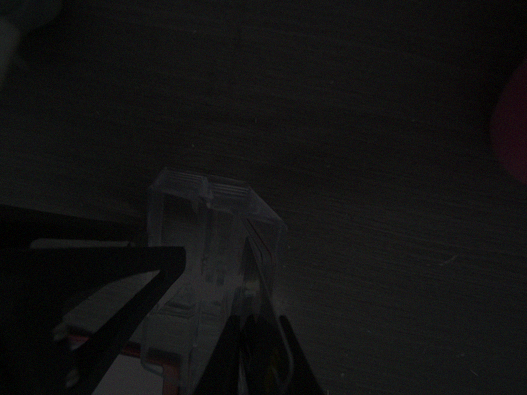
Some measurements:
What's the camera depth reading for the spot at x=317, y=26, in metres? 0.129 metres.
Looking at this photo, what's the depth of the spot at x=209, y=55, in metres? 0.136 metres.
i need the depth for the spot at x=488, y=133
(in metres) 0.134 metres.
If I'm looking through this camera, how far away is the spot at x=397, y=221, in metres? 0.147 metres.
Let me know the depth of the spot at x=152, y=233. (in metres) 0.157 metres.
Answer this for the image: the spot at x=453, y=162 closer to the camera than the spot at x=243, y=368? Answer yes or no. No.
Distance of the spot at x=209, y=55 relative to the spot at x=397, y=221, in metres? 0.156 metres.
